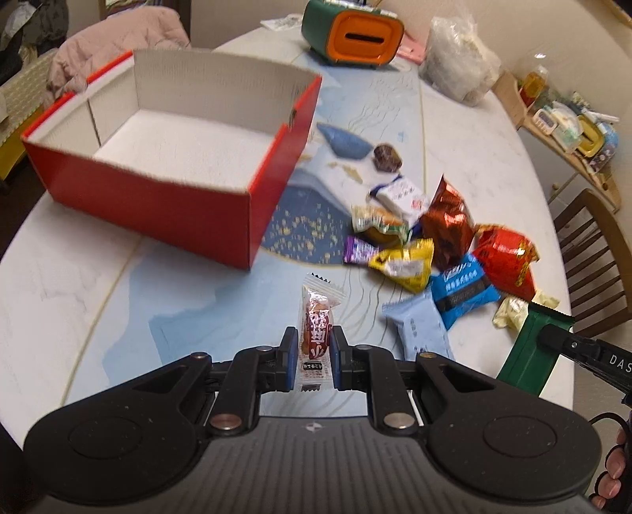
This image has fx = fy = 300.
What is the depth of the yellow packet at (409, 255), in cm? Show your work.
True span ≈ 4.7 cm
Edges: (394, 280), (419, 239)
Span in the image = sqrt((419 - 394)^2 + (280 - 239)^2) = 48 px
Depth = focal length * true span / span in the image = 300 * 4.7 / 48 = 29.4 cm
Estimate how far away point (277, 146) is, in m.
0.21
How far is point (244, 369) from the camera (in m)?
0.09
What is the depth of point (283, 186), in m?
0.32
